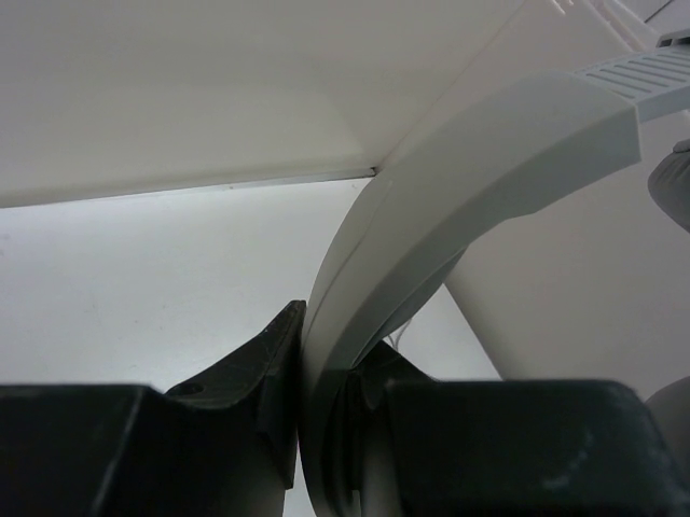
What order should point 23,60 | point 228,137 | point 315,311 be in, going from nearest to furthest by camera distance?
point 315,311, point 23,60, point 228,137

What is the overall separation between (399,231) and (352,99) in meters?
0.780

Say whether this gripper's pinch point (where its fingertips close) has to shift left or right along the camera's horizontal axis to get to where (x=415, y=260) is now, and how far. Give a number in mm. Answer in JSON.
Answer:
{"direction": "right", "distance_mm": 18}

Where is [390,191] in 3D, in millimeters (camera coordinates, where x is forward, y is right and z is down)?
(87, 9, -15)

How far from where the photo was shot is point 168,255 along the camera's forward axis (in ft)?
2.204

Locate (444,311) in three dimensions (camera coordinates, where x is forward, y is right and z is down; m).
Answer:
(0.972, 0.223, 0.109)

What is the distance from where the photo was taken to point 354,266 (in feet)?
0.278

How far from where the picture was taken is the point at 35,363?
1.665ft

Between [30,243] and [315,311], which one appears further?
[30,243]

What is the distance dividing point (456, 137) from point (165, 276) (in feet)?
2.123

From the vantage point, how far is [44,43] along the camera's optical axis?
1.403 feet

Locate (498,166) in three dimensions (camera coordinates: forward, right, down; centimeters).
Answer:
(7.0, 2.5, -1.6)

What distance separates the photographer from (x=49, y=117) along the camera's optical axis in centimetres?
50.4

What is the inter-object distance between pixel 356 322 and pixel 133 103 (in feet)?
1.932

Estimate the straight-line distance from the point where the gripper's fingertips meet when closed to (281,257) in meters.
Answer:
0.654

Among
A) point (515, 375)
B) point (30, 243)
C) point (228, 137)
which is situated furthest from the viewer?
point (515, 375)

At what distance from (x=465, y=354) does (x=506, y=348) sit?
0.453 feet

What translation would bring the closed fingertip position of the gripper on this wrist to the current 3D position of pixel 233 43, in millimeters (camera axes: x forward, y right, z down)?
(394, -143, -303)

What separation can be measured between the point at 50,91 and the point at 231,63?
0.218 m

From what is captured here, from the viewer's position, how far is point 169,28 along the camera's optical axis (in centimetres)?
47.9

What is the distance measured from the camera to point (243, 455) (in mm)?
56

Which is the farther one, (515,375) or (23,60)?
(515,375)

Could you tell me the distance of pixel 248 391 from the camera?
0.066 meters

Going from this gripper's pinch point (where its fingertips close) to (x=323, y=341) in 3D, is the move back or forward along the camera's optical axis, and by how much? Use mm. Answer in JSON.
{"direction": "back", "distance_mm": 62}

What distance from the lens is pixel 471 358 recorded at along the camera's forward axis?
0.939 meters

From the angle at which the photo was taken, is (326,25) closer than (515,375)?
Yes

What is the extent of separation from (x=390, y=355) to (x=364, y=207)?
1.31 inches
